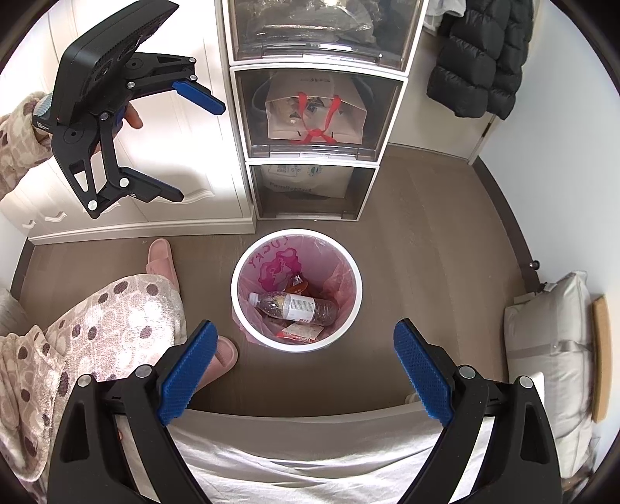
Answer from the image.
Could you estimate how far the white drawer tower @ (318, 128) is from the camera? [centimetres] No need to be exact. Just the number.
60

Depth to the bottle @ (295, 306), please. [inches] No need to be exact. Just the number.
21

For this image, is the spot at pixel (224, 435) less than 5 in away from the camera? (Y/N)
N.

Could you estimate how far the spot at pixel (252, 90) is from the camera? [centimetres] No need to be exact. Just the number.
44

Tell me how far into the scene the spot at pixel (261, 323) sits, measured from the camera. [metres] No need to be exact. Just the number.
0.46

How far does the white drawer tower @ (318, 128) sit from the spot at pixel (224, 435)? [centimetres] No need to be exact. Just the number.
71

